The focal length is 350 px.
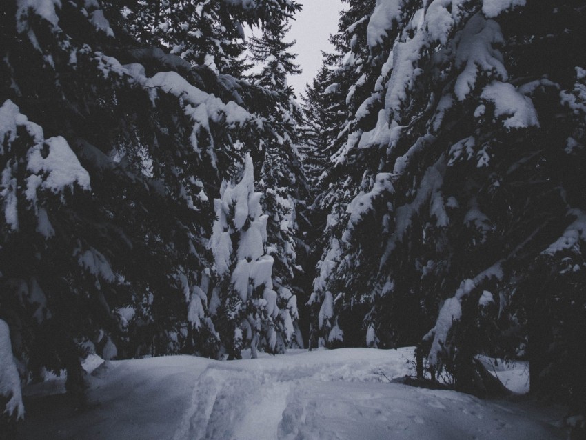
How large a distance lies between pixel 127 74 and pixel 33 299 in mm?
2379

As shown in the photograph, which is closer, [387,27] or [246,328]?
[387,27]

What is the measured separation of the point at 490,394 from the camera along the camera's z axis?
544cm

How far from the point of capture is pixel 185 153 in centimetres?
464

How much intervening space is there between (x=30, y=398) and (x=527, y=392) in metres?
7.42

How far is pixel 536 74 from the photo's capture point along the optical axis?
4359 millimetres

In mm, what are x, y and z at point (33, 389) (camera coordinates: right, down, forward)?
(-3978, 2594, 5297)

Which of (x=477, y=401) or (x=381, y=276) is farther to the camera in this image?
(x=381, y=276)

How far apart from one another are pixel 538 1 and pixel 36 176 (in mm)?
5612

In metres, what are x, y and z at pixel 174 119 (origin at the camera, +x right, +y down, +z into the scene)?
(-1.48, -1.26, 4.34)

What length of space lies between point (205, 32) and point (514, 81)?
4924mm

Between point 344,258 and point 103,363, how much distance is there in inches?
203

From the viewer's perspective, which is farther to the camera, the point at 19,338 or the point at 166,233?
the point at 166,233

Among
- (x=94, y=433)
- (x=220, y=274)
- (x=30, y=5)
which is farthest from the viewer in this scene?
(x=220, y=274)

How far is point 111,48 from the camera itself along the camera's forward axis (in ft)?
13.4

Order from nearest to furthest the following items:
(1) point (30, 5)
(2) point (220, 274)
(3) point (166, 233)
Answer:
(1) point (30, 5), (3) point (166, 233), (2) point (220, 274)

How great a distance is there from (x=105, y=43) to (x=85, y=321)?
321 centimetres

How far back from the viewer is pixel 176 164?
16.2 ft

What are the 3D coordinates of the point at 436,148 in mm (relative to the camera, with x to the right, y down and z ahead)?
(2080, -1032, 5000)

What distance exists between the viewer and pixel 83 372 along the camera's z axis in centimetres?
442

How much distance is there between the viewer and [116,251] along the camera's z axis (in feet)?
14.2

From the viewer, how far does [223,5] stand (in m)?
4.80

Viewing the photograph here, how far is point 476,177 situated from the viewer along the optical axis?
455 centimetres
